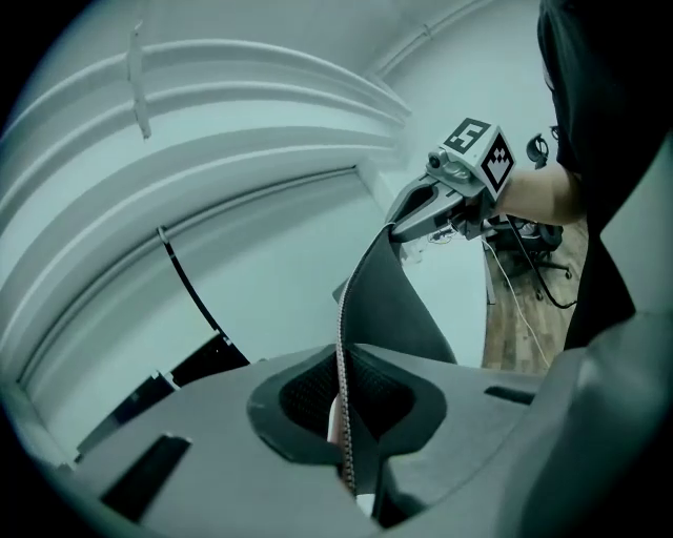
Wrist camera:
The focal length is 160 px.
Give the depth of the surface at (424, 197) relative to the camera. Use mm. about 209 mm
What's the z-distance of the surface at (341, 233) from the camera (mm)? about 1275 mm
distance camera the surface at (352, 201)
Use mm. about 1452 mm
Check which of the surface at (449, 253) and the surface at (376, 356) is farther from the camera. the surface at (449, 253)
